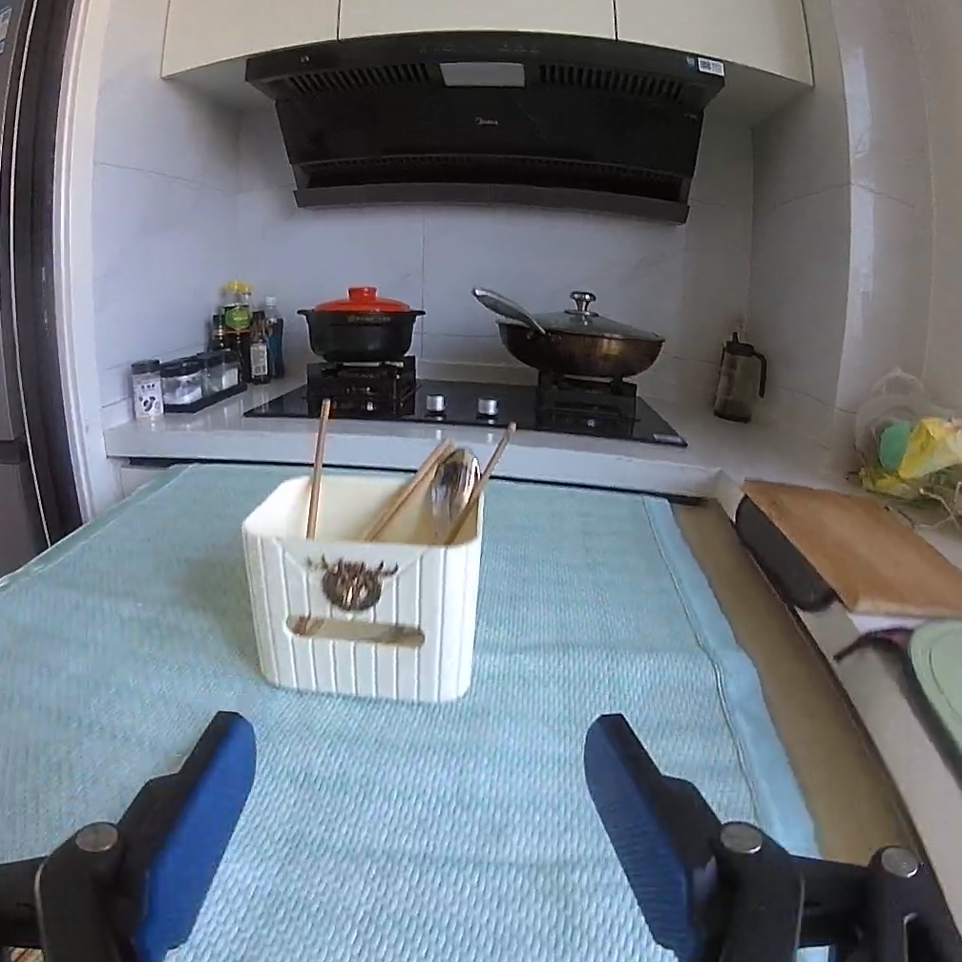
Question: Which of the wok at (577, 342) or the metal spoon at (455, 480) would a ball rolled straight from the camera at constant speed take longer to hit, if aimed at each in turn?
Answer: the wok

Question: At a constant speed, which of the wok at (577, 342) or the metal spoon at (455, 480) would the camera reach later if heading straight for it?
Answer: the wok

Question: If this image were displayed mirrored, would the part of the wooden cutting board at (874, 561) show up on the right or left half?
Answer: left

